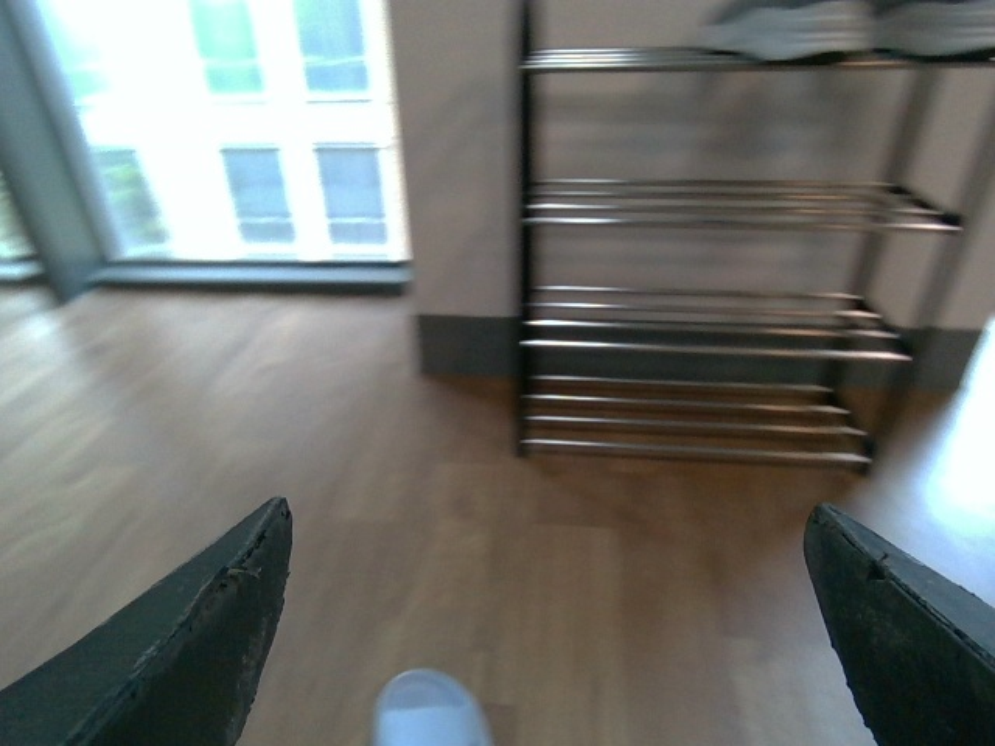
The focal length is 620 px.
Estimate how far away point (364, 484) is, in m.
0.868
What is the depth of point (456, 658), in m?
0.647
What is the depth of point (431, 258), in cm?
103.8
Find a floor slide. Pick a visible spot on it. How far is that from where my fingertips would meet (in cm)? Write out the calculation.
Where the fingertips would meet: pixel (546, 519), depth ≈ 10.0 cm
Floor slide: pixel (429, 712), depth ≈ 59.6 cm
Forward = object depth - fingertip depth = 59.6 - 10.0 = 49.6 cm
Right of the fingertips ≈ -7.4 cm
Down from the fingertips ≈ 29.9 cm
Straight-line distance = √(forward² + right² + down²) = √(49.6² + (-7.4)² + 29.9²) = 58.4 cm
